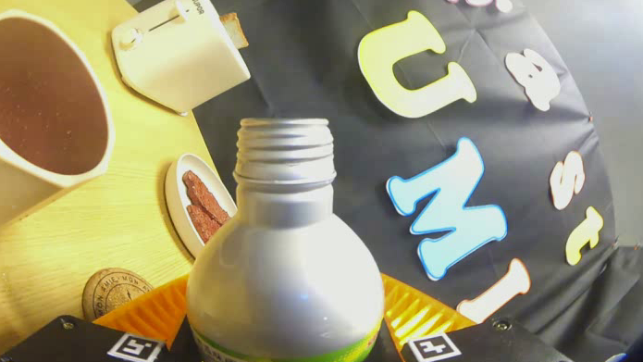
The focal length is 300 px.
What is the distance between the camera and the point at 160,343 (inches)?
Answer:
2.7 in.
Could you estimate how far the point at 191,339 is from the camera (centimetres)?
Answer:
About 8.7 cm.
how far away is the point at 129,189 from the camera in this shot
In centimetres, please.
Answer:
The camera is 26.4 cm from the point at 129,189.
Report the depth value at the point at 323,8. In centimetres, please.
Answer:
Its depth is about 72.5 cm.
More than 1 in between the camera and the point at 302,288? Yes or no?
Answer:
yes
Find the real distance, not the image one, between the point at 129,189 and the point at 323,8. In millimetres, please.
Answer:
The distance is about 759 mm.
